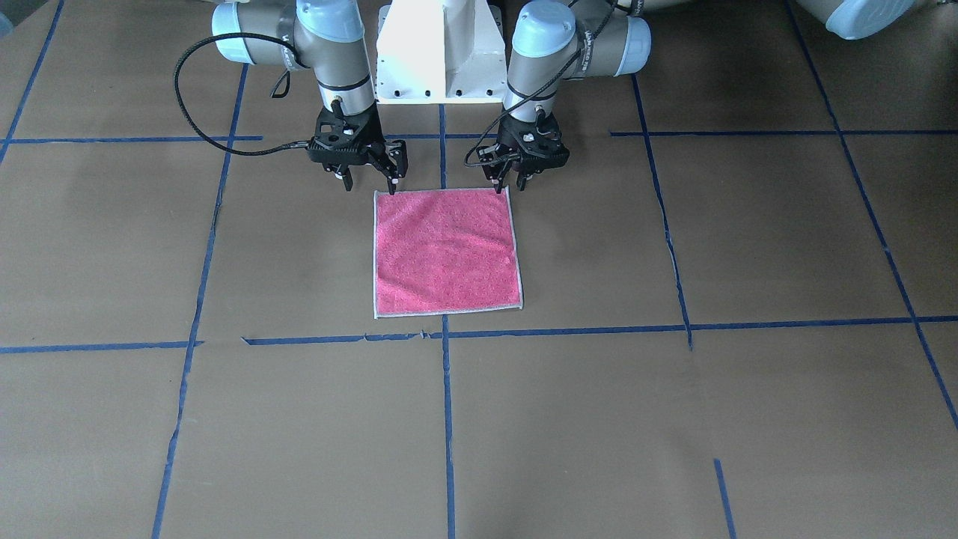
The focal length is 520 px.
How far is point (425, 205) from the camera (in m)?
0.922
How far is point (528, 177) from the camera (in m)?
0.941
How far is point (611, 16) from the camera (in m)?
0.713
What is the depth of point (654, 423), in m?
0.788
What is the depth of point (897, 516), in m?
0.751
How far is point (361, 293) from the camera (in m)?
0.855
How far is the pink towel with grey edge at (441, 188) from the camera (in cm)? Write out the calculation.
True size ≈ 24.0 cm
Edges: (375, 192), (507, 185)
Size in the image = √((507 − 375)² + (192 − 185)²) = 132 px
Depth = focal length × true size / size in the image = 520 × 24.0 / 132 = 94.5 cm
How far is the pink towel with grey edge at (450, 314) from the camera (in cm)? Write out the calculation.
True size ≈ 23.5 cm
Edges: (378, 320), (521, 308)
Size in the image = √((521 − 378)² + (320 − 308)²) = 144 px
Depth = focal length × true size / size in the image = 520 × 23.5 / 144 = 84.9 cm
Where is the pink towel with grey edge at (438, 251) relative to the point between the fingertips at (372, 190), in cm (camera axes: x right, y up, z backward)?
11.6, -10.6, 1.4
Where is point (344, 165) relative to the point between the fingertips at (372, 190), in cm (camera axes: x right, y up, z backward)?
-3.2, 3.0, 6.3
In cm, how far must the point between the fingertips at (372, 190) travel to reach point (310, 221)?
12.4
